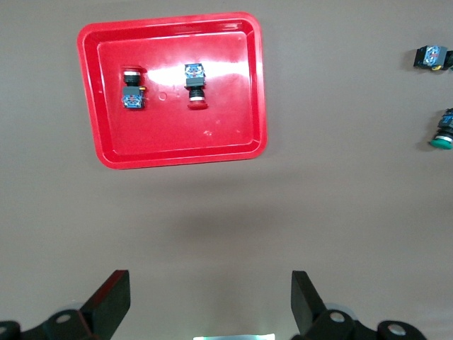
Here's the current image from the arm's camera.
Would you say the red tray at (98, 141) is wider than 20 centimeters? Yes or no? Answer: Yes
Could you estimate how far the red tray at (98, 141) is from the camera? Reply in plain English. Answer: The camera sees the red tray at (98, 141) at a depth of 520 millimeters.
